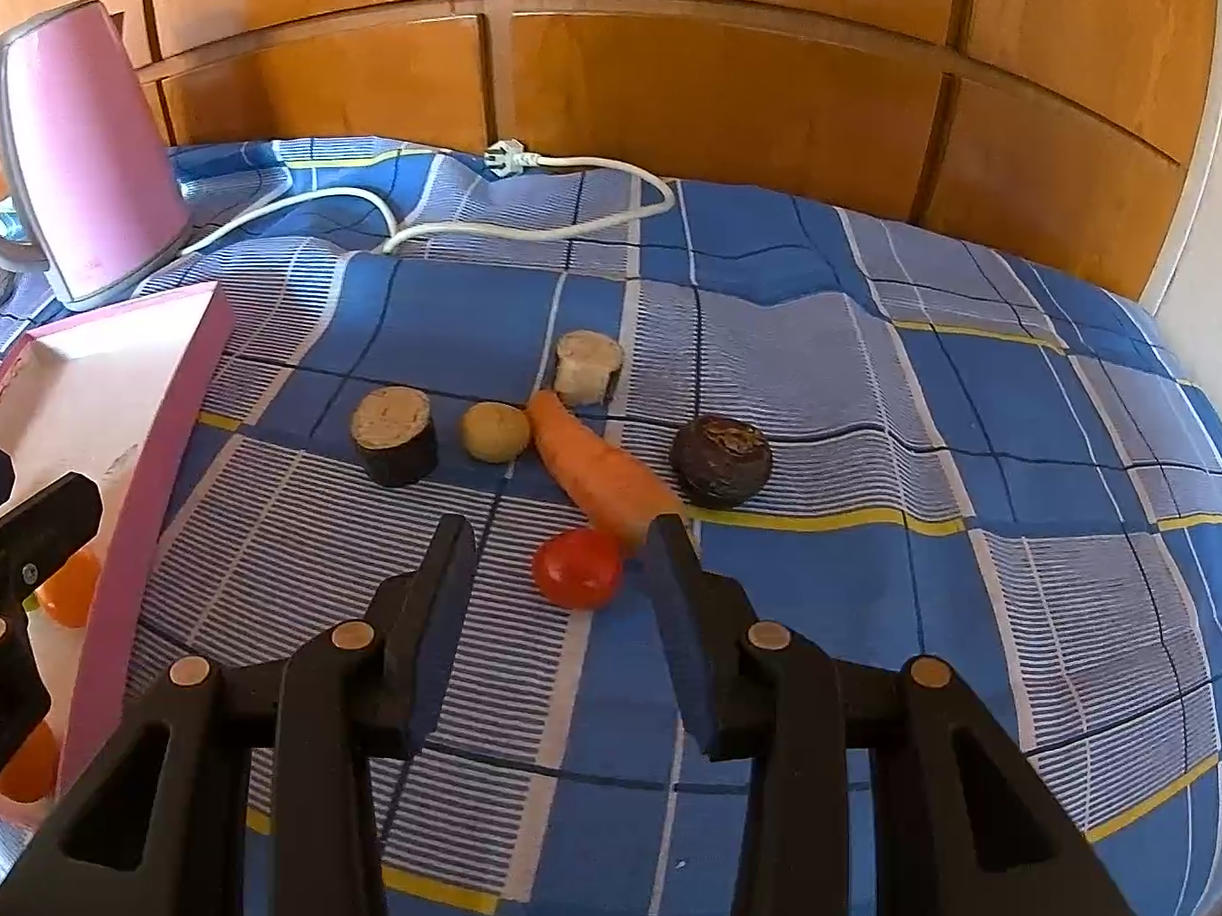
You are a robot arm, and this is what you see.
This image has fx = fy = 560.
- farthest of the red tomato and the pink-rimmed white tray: the pink-rimmed white tray
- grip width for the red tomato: 0.031 m
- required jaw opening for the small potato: 0.031 m
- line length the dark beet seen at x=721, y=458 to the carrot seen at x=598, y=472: 0.049 m
